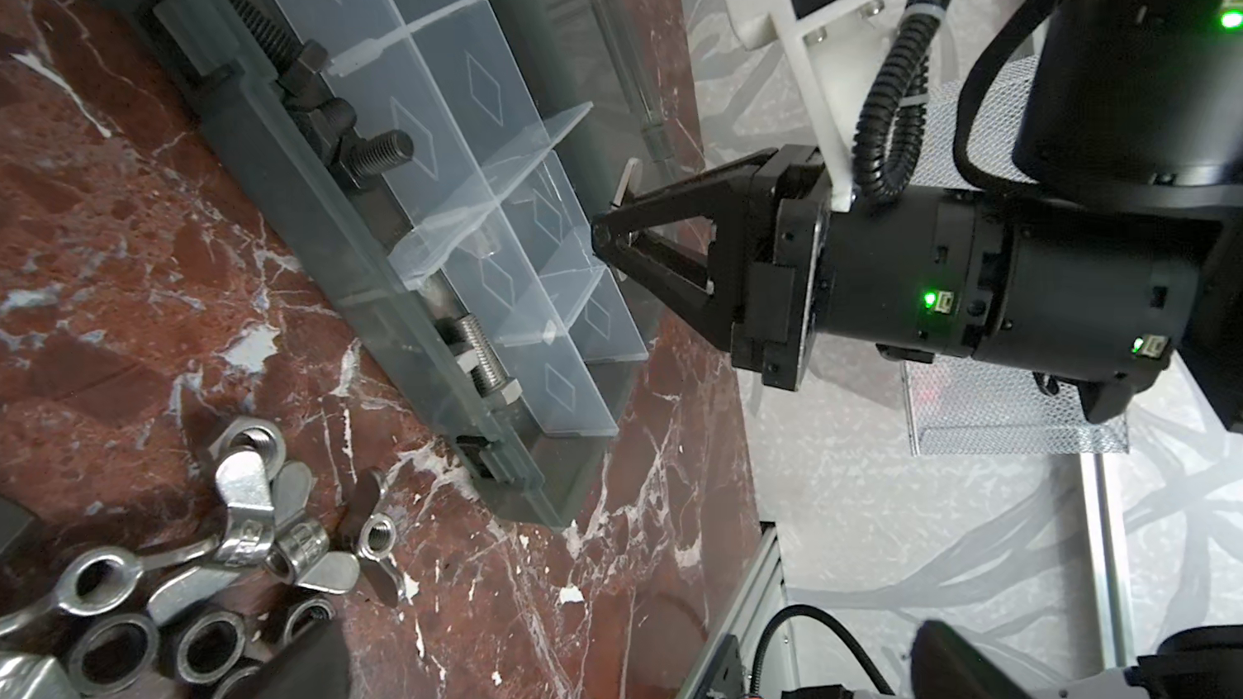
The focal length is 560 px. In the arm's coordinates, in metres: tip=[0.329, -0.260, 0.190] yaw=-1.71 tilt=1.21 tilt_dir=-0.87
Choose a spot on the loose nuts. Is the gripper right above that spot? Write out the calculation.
Loose nuts: pixel (232, 529)
Spot straight below the gripper: (148, 598)
Error right in the picture ≈ 0.014 m
Error up in the picture ≈ 0.019 m
Picture right, in the arm's axes = (cos(yaw), sin(yaw)) = (cos(-1.71), sin(-1.71)) = (-0.139, -0.990)
Picture up, in the arm's axes = (-sin(yaw), cos(yaw)) = (0.990, -0.139)
Move = error right * picture right + error up * picture up = 0.014 * (-0.139, -0.990) + 0.019 * (0.990, -0.139) = (0.017, -0.017) m
Goal = tip + move = (0.329, -0.260) + (0.017, -0.017) = (0.346, -0.277) m
Length of the move = sqrt(0.017^2 + (-0.017)^2) = 0.024 m
Lined up (within 0.02 m)? 0.024 >= 0.02, so no
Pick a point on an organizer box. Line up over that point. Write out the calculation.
Organizer box: pixel (325, 221)
Spot straight below the gripper: (148, 598)
Error right in the picture ≈ 0.014 m
Error up in the picture ≈ 0.119 m
Picture right, in the arm's axes = (cos(yaw), sin(yaw)) = (cos(-1.71), sin(-1.71)) = (-0.139, -0.990)
Picture up, in the arm's axes = (-sin(yaw), cos(yaw)) = (0.990, -0.139)
Move = error right * picture right + error up * picture up = 0.014 * (-0.139, -0.990) + 0.119 * (0.990, -0.139) = (0.116, -0.030) m
Goal = tip + move = (0.329, -0.260) + (0.116, -0.030) = (0.445, -0.290) m
Length of the move = sqrt(0.116^2 + (-0.030)^2) = 0.120 m
Lined up already (within 0.02 m)? 0.120 >= 0.02, so no
